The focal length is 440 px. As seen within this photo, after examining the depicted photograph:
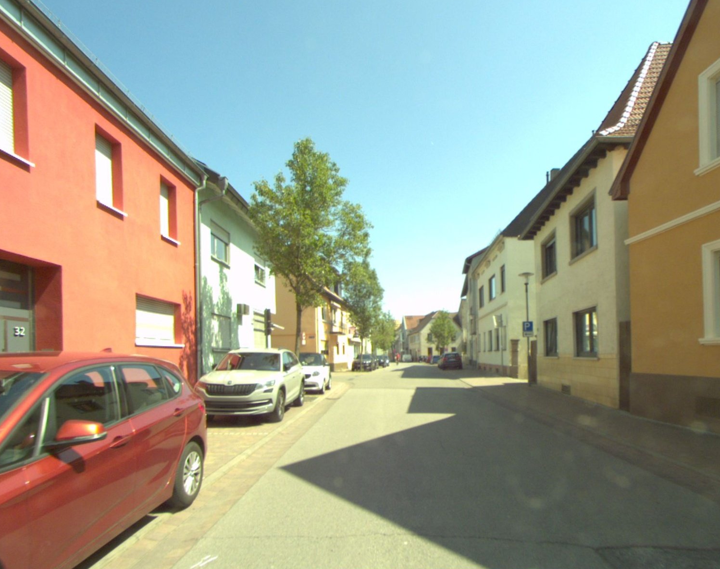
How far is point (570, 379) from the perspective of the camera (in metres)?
13.5

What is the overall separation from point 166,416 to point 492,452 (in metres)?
7.76

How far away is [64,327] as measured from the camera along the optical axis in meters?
8.33

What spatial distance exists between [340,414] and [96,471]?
353 inches

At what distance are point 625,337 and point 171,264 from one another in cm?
1191

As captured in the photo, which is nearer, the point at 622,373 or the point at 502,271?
the point at 622,373

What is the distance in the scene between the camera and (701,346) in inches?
291

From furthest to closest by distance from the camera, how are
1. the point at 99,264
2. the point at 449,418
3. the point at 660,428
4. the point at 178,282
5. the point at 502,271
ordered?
the point at 502,271, the point at 449,418, the point at 178,282, the point at 99,264, the point at 660,428

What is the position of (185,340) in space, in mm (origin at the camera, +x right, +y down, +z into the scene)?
(-4982, 1677, 12846)

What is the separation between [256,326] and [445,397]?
11462 millimetres

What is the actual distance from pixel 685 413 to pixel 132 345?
11.7m

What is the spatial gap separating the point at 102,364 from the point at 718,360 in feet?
38.4

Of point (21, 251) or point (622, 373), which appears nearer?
point (21, 251)

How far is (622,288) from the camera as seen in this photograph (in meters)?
10.4

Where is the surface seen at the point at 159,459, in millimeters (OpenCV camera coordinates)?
(-1766, 1554, 3795)

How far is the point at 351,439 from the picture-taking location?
8.04 meters

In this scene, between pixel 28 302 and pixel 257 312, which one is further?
pixel 257 312

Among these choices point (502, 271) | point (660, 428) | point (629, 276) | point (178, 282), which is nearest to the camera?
point (660, 428)

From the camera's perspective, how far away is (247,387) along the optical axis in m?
9.04

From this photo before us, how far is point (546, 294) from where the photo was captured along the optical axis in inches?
683

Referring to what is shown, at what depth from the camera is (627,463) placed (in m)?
8.30

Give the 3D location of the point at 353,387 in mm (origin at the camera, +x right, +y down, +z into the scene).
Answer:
(-258, 4840, 19969)

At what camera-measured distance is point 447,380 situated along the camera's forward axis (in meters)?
37.4
